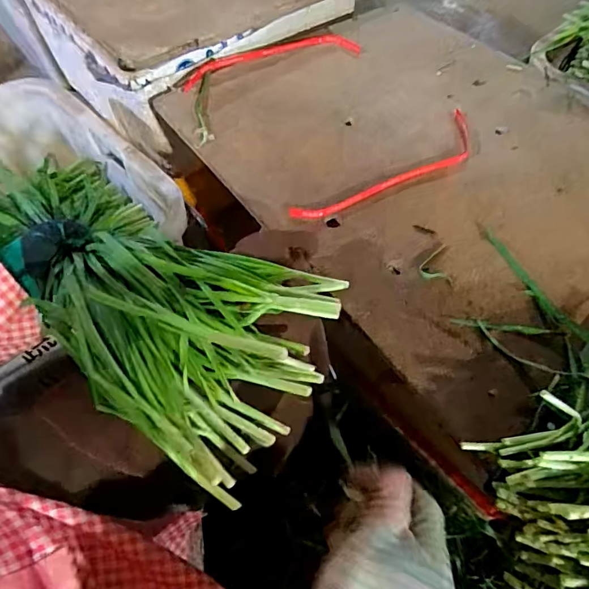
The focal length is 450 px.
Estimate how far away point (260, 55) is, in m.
0.733
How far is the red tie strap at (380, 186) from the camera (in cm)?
58.4
